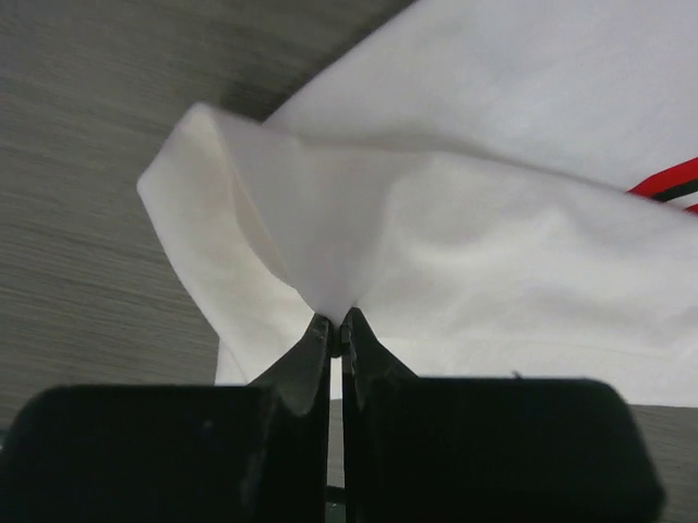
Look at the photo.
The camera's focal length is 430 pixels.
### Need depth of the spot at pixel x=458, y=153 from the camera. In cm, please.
Somewhere near 18.8 cm.

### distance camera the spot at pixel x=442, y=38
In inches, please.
6.5 in.

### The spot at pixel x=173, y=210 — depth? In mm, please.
Approximately 186 mm.

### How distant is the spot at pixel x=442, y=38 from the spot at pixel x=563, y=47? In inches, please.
The distance is about 1.9 in.

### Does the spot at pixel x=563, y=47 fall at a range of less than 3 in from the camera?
no

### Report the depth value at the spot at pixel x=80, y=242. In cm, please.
20.7 cm or so.

